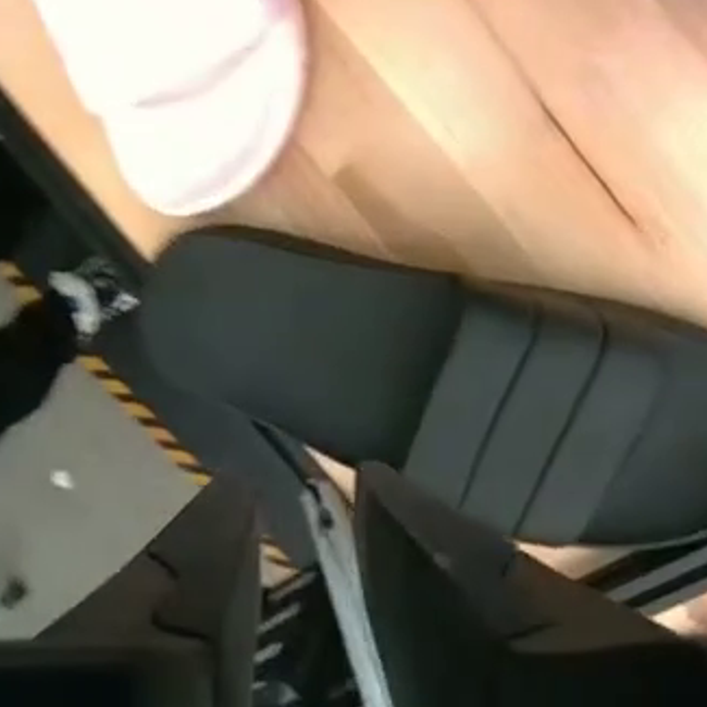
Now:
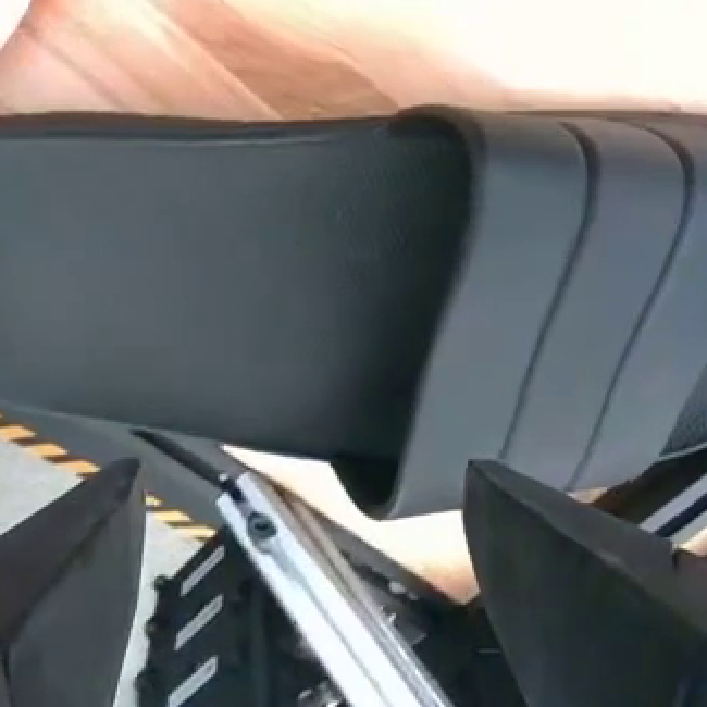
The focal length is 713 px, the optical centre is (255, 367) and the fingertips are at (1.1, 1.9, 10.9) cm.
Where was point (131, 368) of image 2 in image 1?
[269, 384]
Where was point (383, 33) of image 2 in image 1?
[470, 221]
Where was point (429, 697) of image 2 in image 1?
[382, 684]
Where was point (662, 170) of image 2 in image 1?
[584, 337]
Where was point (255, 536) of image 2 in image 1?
[320, 526]
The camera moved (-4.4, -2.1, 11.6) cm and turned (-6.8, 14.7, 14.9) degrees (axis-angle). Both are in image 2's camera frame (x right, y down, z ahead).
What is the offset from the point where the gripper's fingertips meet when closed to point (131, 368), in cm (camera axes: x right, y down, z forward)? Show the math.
Match in image 1: (269, 384)
Lens distortion: small
Corrected for the turn = (269, 384) rotated by (6.8, -14.7, -14.9) degrees = (77, 319)
Disparity in x = 77 - 131 = -54 px
Pixels from centre = 77 - 255 = -178 px
Depth = (focal length * move right - pixels from centre * move ahead) / disparity = (713 * (-4.4) - (-178) * 11.6) / (-54) = (-3137.2 - (-2064.8)) / (-54) = -1072.4 / (-54) = 19.9 cm
Right of the camera = (x - centre x) * depth / focal length = (131 - 255) * 19.9 / 713 = -3.5 cm
Down from the camera = (y - centre y) * depth / focal length = (368 - 367) * 19.9 / 713 = 0.0 cm
Offset = (right, down, depth) - fingertips = (-3.5, 0.0, 19.9) - (1.1, 1.9, 10.9) = (-4.6, -1.9, 9.0) cm
Is that point where the fingertips would close? no
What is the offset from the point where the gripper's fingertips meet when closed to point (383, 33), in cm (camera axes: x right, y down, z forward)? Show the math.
Match in image 1: (470, 221)
Lens distortion: small
Corrected for the turn = (470, 221) rotated by (6.8, -14.7, -14.9) degrees = (232, 110)
Disparity in x = 232 - 383 = -151 px
Pixels from centre = 232 - 255 = -23 px
Depth = (focal length * move right - pixels from centre * move ahead) / disparity = (713 * (-4.4) - (-23) * 11.6) / (-151) = (-3137.2 - (-266.8)) / (-151) = -2870.4 / (-151) = 19.0 cm
Right of the camera = (x - centre x) * depth / focal length = (383 - 255) * 19.0 / 713 = 3.4 cm
Down from the camera = (y - centre y) * depth / focal length = (33 - 367) * 19.0 / 713 = -8.9 cm
Offset = (right, down, depth) - fingertips = (3.4, -8.9, 19.0) - (1.1, 1.9, 10.9) = (2.3, -10.8, 8.1) cm
Is that point where the fingertips would close? no
